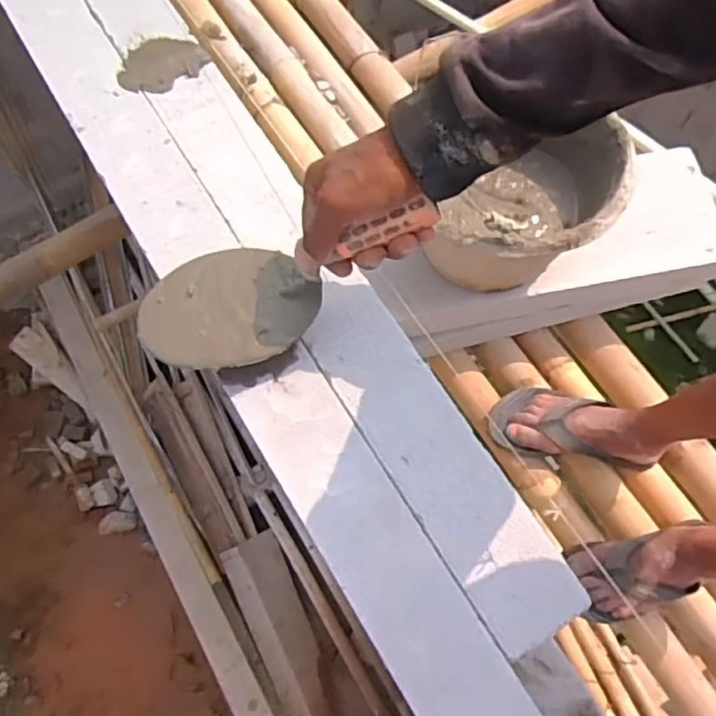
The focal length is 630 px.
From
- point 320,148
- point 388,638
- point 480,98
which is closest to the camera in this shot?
point 480,98

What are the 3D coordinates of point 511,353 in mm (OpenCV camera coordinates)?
(248, -7, 1026)

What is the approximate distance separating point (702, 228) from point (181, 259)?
771mm

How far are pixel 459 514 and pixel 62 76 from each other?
547mm

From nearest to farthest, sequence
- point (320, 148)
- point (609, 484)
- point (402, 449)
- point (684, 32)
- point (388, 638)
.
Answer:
point (684, 32) < point (388, 638) < point (402, 449) < point (609, 484) < point (320, 148)

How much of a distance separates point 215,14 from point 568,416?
1.020 m

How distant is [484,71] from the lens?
344 millimetres

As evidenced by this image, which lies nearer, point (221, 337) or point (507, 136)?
point (507, 136)

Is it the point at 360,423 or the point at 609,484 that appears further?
the point at 609,484

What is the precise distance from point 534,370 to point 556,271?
186 mm

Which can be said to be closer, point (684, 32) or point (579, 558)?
point (684, 32)

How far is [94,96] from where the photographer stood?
23.66 inches

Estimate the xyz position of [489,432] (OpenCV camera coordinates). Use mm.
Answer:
(200, 113, 961)

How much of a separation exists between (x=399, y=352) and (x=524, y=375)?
0.549 meters

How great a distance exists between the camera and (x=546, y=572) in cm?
46.2

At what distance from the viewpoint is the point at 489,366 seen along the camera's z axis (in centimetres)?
101.7

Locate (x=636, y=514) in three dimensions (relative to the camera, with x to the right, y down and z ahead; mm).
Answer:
(414, 232, 947)

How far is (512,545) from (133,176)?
0.451 m

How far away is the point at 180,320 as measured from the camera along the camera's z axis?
484 mm

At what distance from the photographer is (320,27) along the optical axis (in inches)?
50.33

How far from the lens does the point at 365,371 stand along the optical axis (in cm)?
51.2

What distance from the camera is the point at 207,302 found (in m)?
0.492

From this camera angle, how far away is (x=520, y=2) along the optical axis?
4.579 feet
